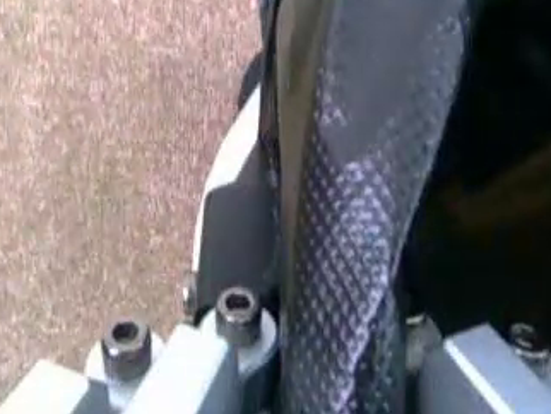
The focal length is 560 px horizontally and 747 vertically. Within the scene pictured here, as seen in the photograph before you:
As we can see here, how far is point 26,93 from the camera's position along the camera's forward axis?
34.6 cm

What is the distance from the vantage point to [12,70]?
0.344 meters

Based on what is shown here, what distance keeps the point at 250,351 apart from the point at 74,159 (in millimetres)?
290

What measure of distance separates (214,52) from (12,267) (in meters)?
0.177

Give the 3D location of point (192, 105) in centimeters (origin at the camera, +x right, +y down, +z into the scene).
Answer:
(-5.9, -5.4, 38.7)

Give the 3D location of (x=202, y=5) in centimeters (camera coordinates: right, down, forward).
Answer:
(-5.4, -11.1, 40.3)

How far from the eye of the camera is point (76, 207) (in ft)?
1.138

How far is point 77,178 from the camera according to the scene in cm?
35.0

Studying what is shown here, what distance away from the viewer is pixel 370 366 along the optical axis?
3.25 inches

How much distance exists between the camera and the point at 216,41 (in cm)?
40.2

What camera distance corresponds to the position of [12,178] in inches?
13.18

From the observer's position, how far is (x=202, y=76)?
39.4 centimetres

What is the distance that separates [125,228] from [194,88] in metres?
0.090
